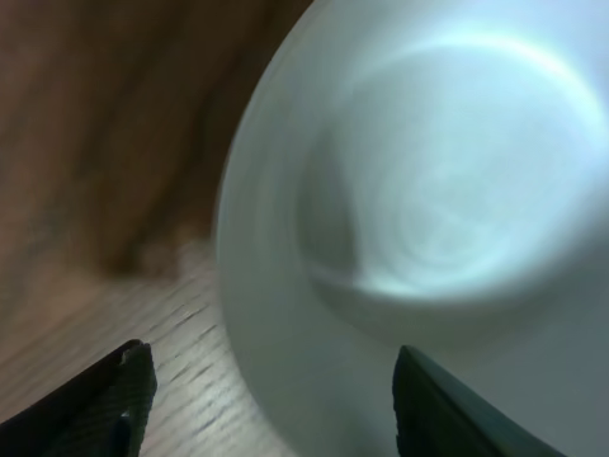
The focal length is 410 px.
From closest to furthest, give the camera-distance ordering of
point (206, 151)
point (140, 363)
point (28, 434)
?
1. point (28, 434)
2. point (140, 363)
3. point (206, 151)

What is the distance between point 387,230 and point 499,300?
4.2cm

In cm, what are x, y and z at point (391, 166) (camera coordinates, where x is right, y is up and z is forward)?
(2.3, 1.7, 11.5)

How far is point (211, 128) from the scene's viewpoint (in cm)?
10.7

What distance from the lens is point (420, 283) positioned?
12.5cm

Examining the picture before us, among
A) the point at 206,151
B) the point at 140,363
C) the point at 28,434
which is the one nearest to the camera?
the point at 28,434

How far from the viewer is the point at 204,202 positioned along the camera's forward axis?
0.112 meters

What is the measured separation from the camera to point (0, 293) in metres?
0.110

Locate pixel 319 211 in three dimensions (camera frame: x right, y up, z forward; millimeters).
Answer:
(4, 5, 116)

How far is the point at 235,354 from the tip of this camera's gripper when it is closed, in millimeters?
31

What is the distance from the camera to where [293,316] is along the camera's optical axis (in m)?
0.123

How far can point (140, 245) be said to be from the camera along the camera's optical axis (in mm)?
112

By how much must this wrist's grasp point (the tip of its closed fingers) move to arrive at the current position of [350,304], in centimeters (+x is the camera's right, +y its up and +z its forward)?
(2.2, 1.2, 2.9)

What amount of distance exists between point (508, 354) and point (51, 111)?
0.149 meters

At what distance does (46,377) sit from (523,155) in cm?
15.3

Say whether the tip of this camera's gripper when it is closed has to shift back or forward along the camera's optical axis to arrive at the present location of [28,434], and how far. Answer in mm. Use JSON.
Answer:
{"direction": "back", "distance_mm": 39}

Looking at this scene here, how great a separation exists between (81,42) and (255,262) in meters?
0.073

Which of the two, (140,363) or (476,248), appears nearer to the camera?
(140,363)

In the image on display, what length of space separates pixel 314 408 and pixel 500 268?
6.9 cm

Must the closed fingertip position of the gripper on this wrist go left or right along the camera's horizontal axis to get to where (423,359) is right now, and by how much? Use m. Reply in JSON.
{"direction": "right", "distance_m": 0.033}

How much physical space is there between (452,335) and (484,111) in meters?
0.066

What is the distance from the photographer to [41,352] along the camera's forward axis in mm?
115

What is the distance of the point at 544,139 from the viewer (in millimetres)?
118

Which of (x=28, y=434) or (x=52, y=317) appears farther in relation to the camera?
(x=52, y=317)

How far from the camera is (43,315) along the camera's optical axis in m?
0.113

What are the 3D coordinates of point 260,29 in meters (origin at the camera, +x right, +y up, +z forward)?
(-0.011, 0.051, 0.104)

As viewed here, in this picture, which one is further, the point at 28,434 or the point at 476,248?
the point at 476,248
